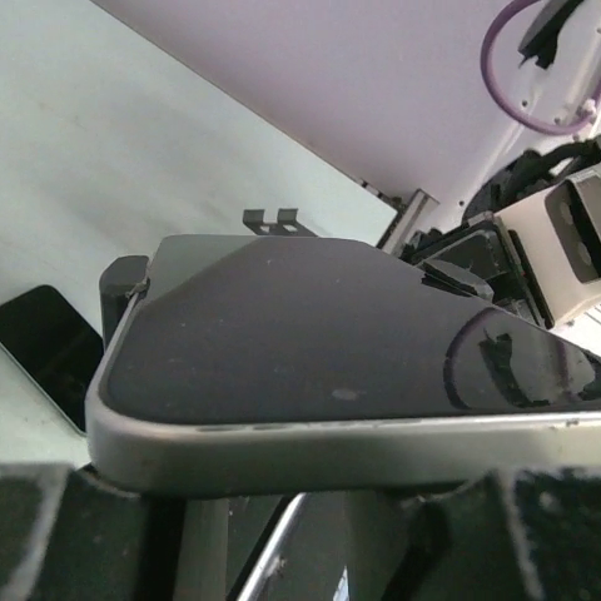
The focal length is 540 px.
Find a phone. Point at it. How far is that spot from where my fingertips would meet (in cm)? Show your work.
Where the fingertips would meet: pixel (292, 366), depth: about 14.9 cm
Phone: pixel (34, 324), depth: about 47.7 cm
Ahead = object depth - fingertip depth = 47.7 - 14.9 = 32.8 cm
Right of the fingertips: about -23.6 cm
Down from the fingertips: about 0.3 cm
Distance = sqrt(ahead^2 + right^2 + down^2) = sqrt(32.8^2 + (-23.6)^2 + 0.3^2) = 40.4 cm
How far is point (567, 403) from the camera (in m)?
0.07
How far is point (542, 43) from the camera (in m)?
0.48
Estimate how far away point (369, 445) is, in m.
0.07
